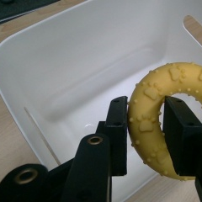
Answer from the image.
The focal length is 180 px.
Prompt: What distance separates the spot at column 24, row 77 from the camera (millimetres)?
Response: about 234 millimetres

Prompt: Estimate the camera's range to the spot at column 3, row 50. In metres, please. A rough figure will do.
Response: about 0.19 metres

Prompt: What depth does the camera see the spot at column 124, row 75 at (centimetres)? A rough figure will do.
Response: about 33 centimetres

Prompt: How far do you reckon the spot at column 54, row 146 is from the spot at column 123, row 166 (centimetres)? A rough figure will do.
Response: about 23 centimetres

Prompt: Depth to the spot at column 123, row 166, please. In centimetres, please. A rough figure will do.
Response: about 8 centimetres

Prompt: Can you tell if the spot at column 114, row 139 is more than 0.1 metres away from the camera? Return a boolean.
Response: false

